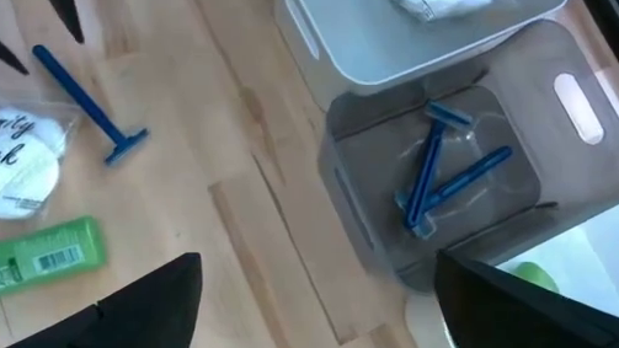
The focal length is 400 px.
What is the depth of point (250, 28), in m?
0.343
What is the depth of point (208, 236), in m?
0.308
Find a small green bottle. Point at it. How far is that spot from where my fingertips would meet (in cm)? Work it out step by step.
Where the fingertips would meet: at (328, 274), depth ≈ 10.9 cm
Small green bottle: at (16, 263), depth ≈ 26.4 cm
Forward = object depth - fingertip depth = 26.4 - 10.9 = 15.5 cm
Right of the fingertips ≈ -19.2 cm
Down from the fingertips ≈ 2.0 cm
Straight-line distance = √(forward² + right² + down²) = √(15.5² + (-19.2)² + 2.0²) = 24.8 cm
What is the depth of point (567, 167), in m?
0.319
